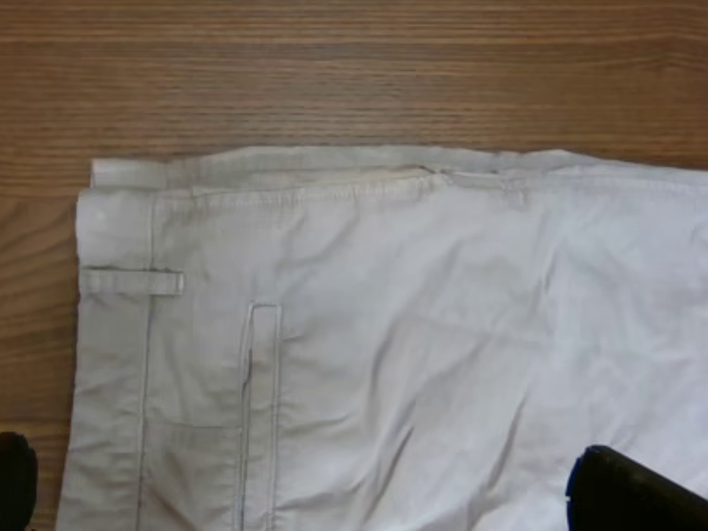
From this vantage point, how far off is the spot at x=564, y=39? [metres] Tell me briefly. Answer: Approximately 0.383 metres.
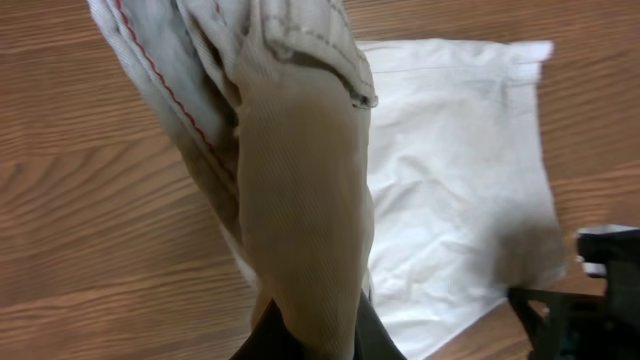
From this vantage point, how far off is the spot at x=392, y=270? [metres] Tell me briefly. Answer: Approximately 0.330 metres.
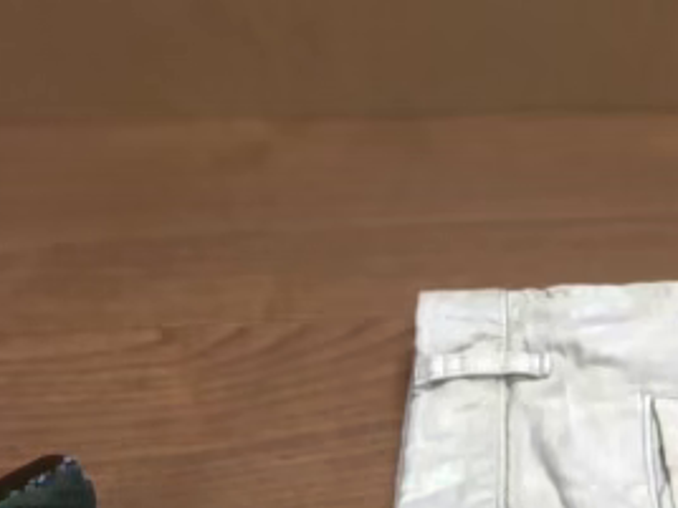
From this vantage point, how far off is the spot at x=616, y=79? [metres] Tell me briefly. Answer: Approximately 0.593 metres.
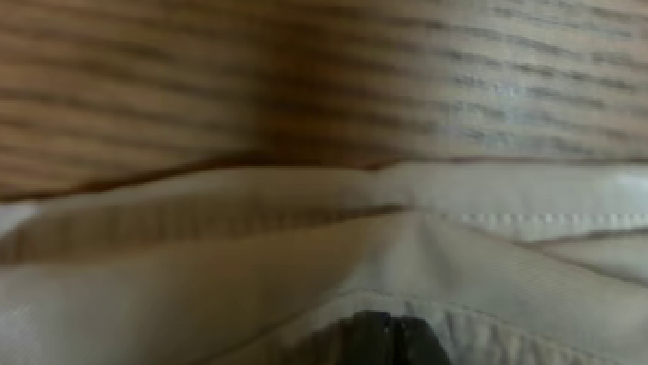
From this vantage point, how far off is the spot at x=519, y=190? [metres] Tell me briefly. Answer: Approximately 0.102 metres.
